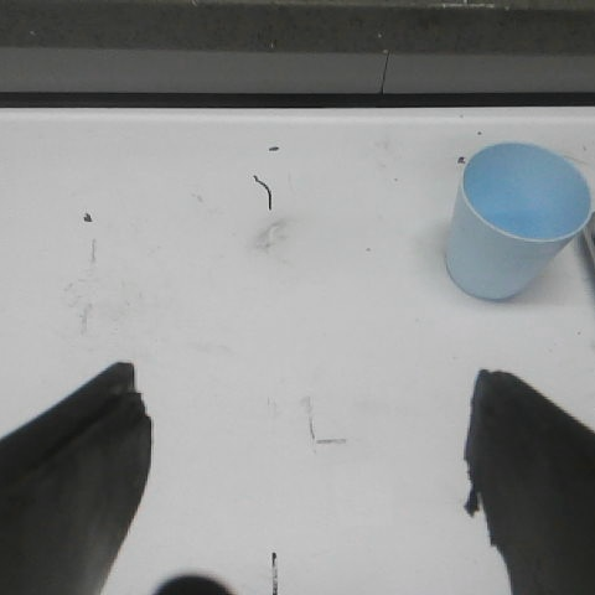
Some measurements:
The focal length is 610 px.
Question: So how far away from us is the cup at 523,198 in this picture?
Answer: 400 millimeters from the camera.

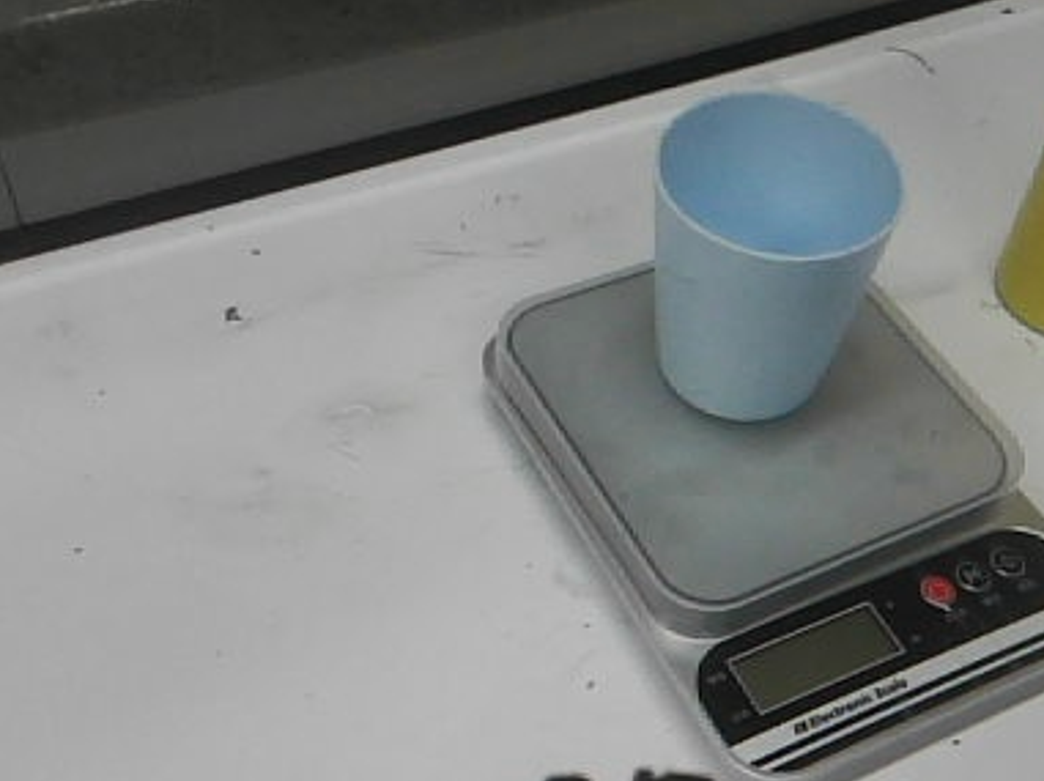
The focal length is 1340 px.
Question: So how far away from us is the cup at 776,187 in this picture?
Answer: 439 millimeters from the camera.

